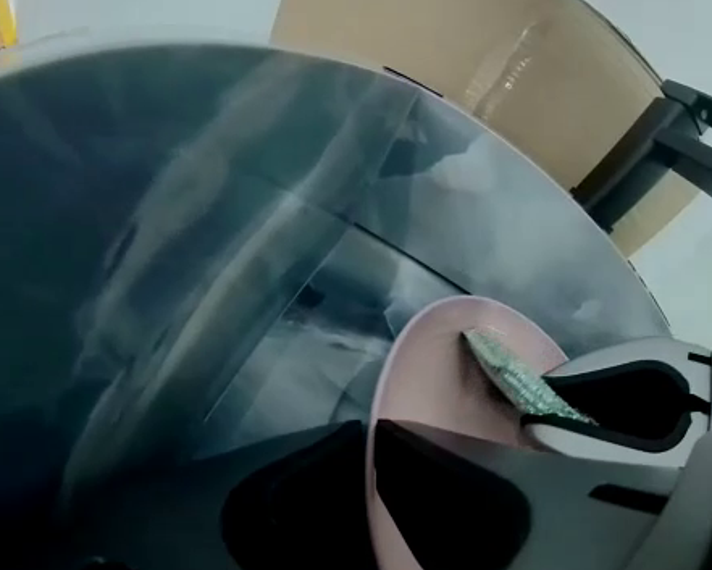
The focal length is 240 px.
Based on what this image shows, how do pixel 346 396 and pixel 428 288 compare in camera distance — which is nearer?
pixel 346 396

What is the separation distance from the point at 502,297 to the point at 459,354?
0.343 ft

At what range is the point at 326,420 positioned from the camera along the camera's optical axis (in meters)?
0.112

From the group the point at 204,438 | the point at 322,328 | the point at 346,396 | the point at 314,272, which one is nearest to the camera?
the point at 204,438

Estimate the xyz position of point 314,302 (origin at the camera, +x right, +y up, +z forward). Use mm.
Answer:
(-27, -11, 154)

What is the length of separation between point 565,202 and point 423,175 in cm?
11.1

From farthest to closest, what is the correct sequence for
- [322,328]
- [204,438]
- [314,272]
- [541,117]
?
[541,117] → [314,272] → [322,328] → [204,438]

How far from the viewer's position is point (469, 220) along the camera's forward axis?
187 mm

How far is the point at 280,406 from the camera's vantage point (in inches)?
4.23

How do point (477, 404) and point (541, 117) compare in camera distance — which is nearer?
point (477, 404)

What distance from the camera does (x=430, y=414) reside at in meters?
0.129

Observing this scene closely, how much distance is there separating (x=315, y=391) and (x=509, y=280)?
0.194 m

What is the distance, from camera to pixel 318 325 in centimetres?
14.6

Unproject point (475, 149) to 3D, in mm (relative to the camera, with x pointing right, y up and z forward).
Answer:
(83, 98, 152)

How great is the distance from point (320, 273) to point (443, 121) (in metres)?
0.138

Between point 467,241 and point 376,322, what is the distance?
10.8 centimetres

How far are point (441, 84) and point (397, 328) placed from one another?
27.2 cm

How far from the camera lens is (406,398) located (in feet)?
0.412

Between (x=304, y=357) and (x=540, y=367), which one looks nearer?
(x=304, y=357)

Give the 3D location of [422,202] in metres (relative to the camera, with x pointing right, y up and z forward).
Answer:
(0.054, 0.068, 0.193)

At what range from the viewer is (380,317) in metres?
0.172

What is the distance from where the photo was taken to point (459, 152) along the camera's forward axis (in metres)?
0.158

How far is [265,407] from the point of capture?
0.104m
